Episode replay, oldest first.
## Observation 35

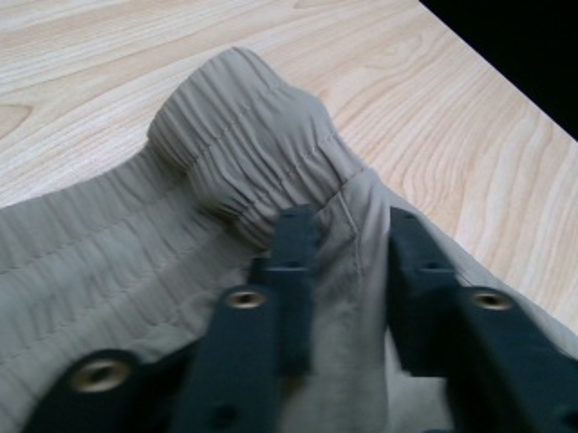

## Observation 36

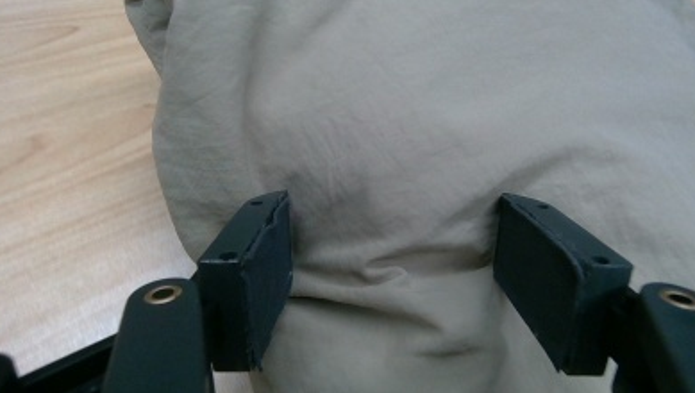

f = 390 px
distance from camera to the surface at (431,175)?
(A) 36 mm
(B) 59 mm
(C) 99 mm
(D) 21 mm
(C) 99 mm
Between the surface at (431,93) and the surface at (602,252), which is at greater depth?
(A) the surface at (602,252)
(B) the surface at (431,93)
(B) the surface at (431,93)
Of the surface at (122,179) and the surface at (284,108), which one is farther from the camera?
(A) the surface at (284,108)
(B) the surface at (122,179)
(B) the surface at (122,179)
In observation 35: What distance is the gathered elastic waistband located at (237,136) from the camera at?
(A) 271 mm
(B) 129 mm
(B) 129 mm
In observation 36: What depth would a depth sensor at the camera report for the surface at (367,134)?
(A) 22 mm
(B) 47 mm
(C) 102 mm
(C) 102 mm
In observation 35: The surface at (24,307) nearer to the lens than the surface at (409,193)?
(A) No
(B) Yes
(B) Yes
